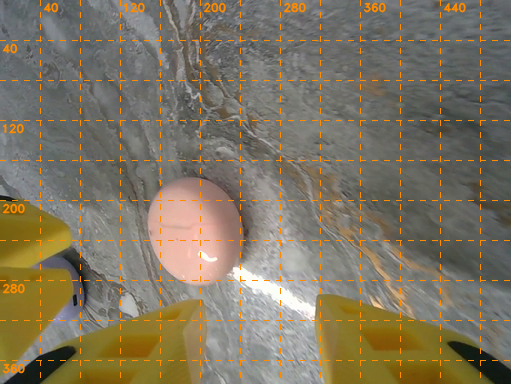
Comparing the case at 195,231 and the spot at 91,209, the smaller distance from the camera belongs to the case at 195,231.
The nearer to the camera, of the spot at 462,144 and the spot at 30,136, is the spot at 462,144.
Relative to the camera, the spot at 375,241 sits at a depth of 0.113 metres.
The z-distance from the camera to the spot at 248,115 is 0.132 metres.
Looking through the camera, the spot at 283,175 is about 0.128 metres away.
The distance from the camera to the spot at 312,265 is 0.128 metres.
